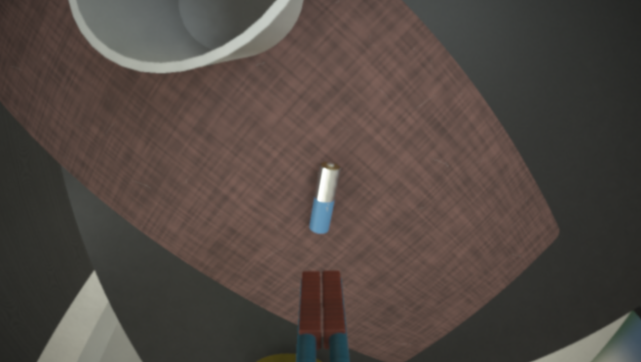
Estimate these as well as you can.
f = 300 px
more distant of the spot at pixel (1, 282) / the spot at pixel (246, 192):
The spot at pixel (1, 282).
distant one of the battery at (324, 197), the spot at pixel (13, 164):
The spot at pixel (13, 164).
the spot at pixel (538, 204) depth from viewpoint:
0.244 metres.
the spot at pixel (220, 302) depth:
0.258 metres.
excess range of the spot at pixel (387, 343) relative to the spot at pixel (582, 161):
0.077 metres.
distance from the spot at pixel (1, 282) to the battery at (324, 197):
0.553 metres.
